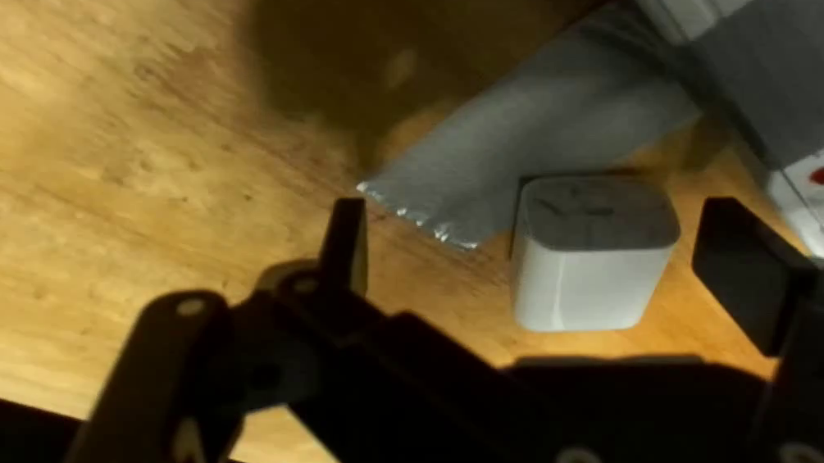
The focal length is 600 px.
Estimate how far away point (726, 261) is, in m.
0.15
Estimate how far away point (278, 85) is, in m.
0.16
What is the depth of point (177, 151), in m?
0.17
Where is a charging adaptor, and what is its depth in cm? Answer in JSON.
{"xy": [591, 282], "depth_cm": 17.5}
